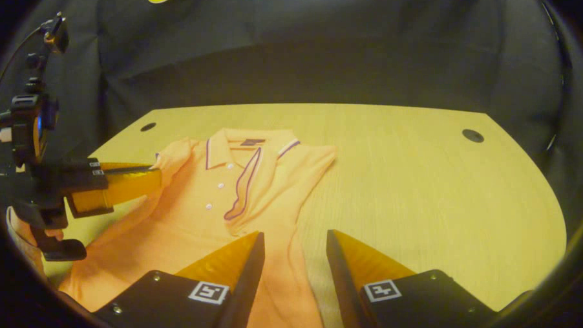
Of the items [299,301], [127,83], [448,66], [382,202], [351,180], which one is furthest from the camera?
[127,83]

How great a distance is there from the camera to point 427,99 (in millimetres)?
406

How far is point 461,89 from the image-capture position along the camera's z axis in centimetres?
35.5

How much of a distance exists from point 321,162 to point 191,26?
561 millimetres

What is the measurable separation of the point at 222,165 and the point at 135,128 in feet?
1.553

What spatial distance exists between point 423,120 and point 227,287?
0.464 m

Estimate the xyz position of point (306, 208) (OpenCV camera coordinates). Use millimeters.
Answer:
(17, 60, 239)

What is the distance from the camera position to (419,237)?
0.594ft

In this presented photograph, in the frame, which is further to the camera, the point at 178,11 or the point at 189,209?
the point at 178,11

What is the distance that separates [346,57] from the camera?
1.297ft

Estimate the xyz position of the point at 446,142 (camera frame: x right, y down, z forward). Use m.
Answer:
(0.286, -0.039, 0.304)

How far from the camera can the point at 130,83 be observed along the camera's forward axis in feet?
1.941

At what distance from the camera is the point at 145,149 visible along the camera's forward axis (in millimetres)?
404

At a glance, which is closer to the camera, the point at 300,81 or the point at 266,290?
the point at 266,290

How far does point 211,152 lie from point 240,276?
0.948ft

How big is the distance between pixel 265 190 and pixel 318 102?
0.342 meters

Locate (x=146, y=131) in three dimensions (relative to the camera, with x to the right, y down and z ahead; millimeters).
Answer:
(-426, -98, 493)

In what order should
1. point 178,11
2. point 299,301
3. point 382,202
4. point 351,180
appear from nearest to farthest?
point 299,301, point 382,202, point 351,180, point 178,11

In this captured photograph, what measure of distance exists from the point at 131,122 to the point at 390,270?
3.521 ft

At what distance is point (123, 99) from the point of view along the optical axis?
2.161 feet

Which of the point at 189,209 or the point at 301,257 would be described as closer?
the point at 301,257

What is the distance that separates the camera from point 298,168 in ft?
0.886

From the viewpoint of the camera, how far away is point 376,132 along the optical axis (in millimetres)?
358
